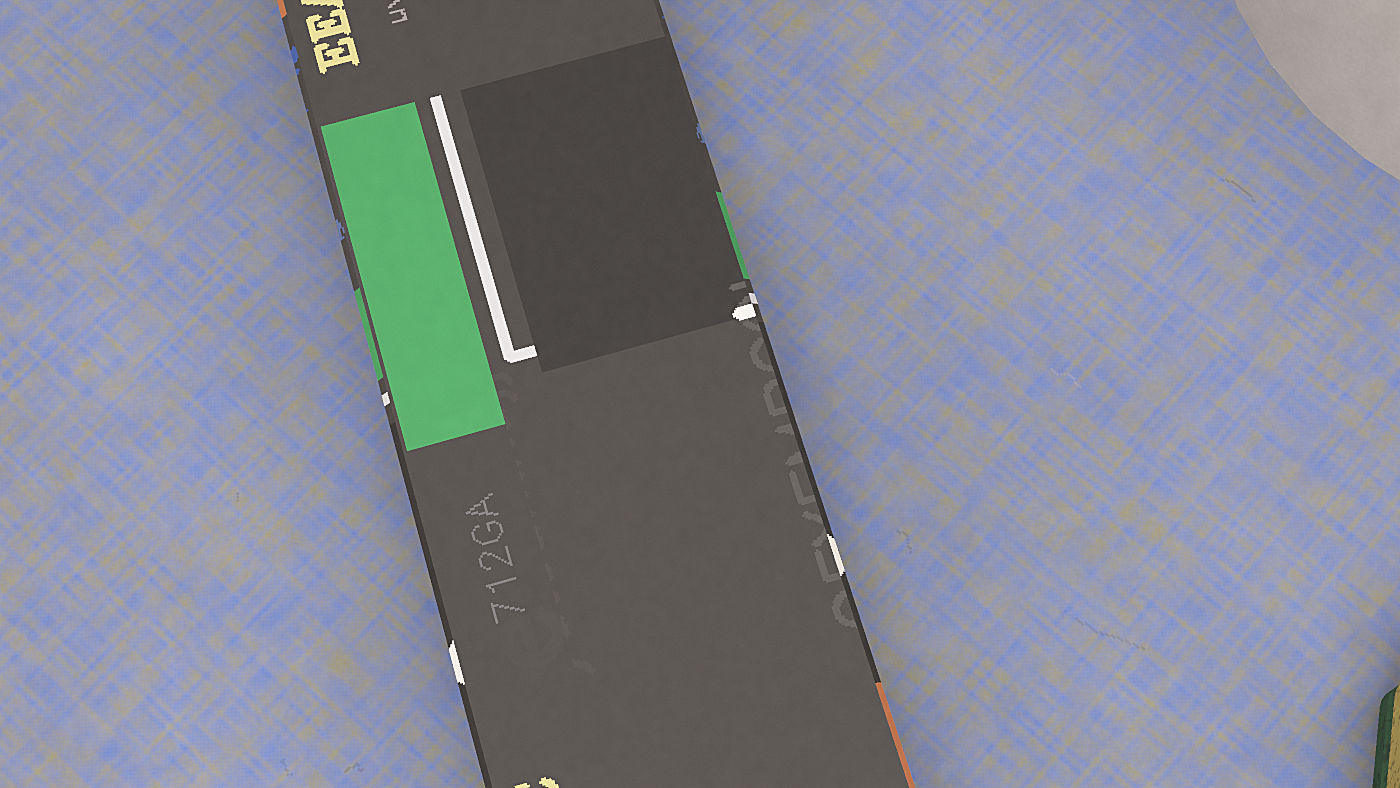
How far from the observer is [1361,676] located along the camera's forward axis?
312mm

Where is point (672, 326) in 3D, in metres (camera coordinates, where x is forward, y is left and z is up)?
(0.288, 0.003, 0.008)

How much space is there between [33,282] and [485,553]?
0.307ft

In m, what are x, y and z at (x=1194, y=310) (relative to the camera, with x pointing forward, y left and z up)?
(0.329, -0.070, 0.012)

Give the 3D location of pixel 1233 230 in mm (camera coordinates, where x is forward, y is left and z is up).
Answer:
(333, -77, 24)

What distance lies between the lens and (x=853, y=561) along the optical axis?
1.040 ft

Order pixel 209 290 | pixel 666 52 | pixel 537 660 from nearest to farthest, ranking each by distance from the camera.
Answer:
pixel 537 660 → pixel 666 52 → pixel 209 290

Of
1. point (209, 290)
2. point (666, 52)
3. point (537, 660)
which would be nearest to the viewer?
point (537, 660)

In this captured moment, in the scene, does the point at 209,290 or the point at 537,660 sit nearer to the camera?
the point at 537,660

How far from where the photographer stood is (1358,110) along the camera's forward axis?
329 millimetres

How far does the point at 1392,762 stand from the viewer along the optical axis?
298 mm

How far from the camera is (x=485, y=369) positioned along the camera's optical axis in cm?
28.6

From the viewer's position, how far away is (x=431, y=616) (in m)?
0.314

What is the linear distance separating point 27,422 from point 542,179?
8.5cm

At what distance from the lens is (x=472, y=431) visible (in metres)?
0.283

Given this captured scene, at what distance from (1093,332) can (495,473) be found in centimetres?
9.5

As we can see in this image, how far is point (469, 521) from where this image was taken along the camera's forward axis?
279 mm

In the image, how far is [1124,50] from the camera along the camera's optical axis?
0.343m

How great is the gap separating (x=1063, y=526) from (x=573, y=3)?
0.097 meters

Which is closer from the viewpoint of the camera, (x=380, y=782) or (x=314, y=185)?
(x=380, y=782)

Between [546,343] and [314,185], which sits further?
[314,185]

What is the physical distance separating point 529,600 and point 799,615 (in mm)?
32
